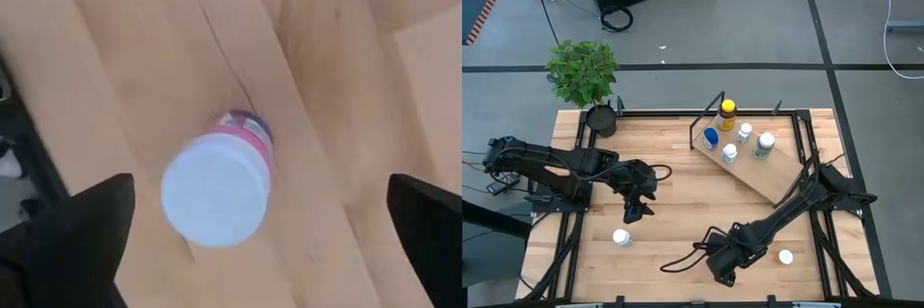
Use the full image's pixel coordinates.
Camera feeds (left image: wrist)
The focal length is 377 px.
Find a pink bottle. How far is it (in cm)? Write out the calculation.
Location: (218, 187)
Endpoints: (189, 144), (263, 219)
Span in pixels = sqrt((263 - 189)^2 + (219 - 144)^2) = 105 px
Physical span: about 3.6 cm
Distance from the camera = focal length * physical span / span in pixels = 377 * 3.6 / 105 = 12.9 cm
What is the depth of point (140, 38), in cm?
20.1
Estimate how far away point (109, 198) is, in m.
0.088
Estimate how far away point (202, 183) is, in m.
0.128
